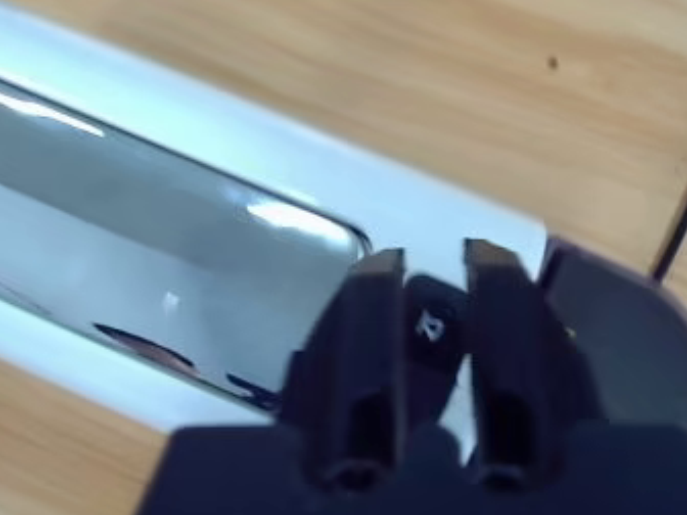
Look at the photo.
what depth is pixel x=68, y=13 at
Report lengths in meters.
Roughly 0.416 meters.
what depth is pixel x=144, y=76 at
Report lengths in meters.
Roughly 0.181 meters.
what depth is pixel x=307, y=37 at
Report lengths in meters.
Roughly 0.388 meters.
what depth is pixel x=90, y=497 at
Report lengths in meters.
Roughly 0.384 meters.
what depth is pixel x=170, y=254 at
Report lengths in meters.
Roughly 0.156 meters.
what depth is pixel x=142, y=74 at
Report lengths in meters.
Roughly 0.182 meters.
